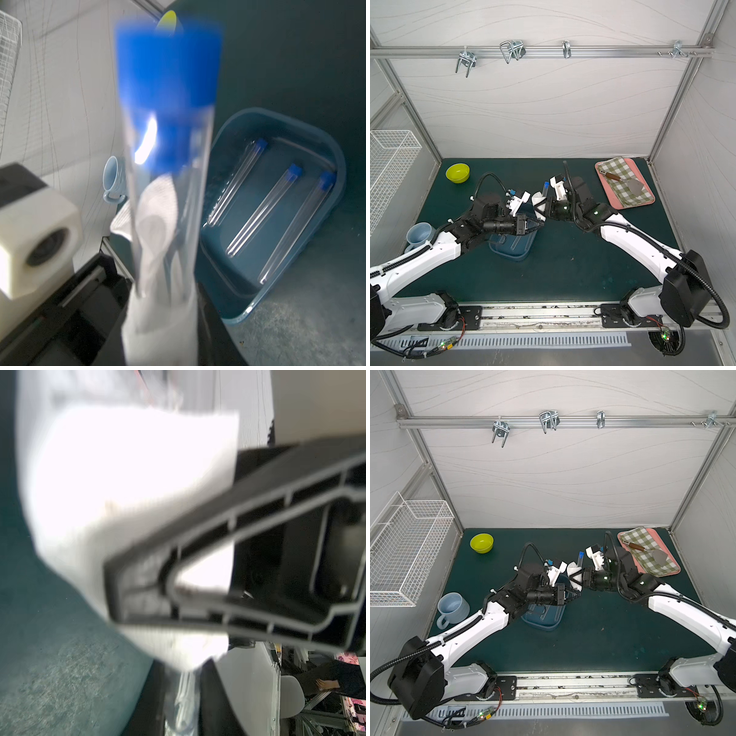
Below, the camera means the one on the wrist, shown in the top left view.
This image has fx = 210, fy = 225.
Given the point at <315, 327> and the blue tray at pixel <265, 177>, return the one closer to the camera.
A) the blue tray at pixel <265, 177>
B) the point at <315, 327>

B

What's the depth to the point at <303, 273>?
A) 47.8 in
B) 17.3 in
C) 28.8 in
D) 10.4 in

D

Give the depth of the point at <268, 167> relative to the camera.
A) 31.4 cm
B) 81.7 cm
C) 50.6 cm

A

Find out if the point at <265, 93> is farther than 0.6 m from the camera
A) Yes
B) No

B

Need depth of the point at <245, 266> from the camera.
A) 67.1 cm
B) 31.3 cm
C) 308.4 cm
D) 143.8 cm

B

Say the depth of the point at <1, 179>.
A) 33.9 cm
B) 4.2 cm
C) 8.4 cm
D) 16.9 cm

C

